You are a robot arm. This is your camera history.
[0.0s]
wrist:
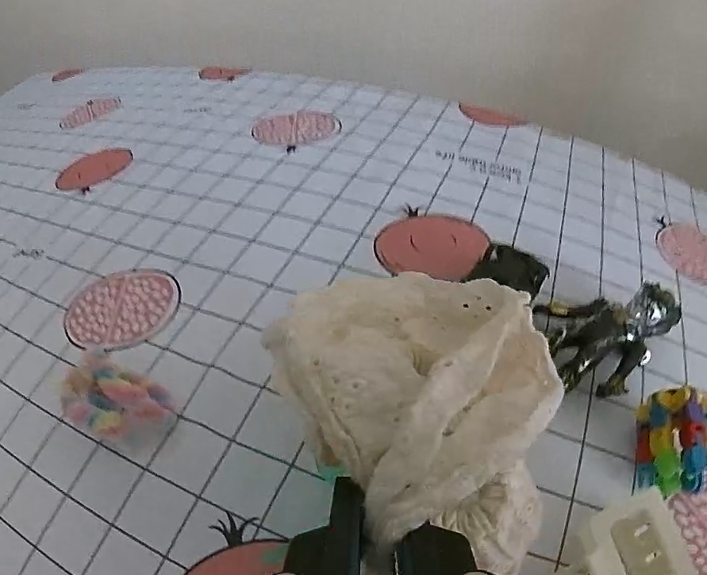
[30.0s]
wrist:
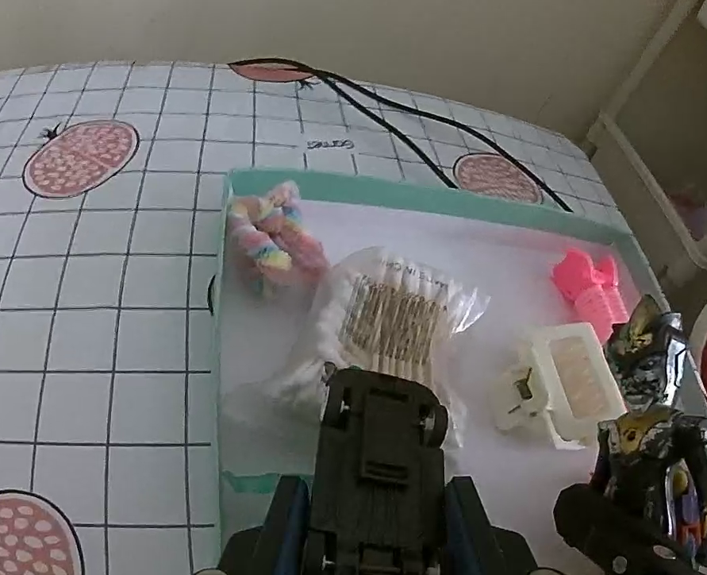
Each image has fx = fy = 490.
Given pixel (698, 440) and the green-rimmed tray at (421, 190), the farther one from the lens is the green-rimmed tray at (421, 190).
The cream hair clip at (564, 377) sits 19.1 cm from the camera.
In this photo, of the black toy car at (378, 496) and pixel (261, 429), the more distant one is pixel (261, 429).
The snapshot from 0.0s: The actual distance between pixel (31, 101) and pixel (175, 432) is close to 58.6 cm.
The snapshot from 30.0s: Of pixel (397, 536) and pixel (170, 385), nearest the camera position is pixel (397, 536).
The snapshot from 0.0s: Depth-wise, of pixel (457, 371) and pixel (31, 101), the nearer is pixel (457, 371).
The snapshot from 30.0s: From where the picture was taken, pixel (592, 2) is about 36.8 cm away.
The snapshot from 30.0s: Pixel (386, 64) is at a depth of 41.9 cm.
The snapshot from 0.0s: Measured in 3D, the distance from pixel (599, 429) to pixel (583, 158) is 26.1 cm.
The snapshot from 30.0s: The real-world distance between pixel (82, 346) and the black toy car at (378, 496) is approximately 13.4 cm.
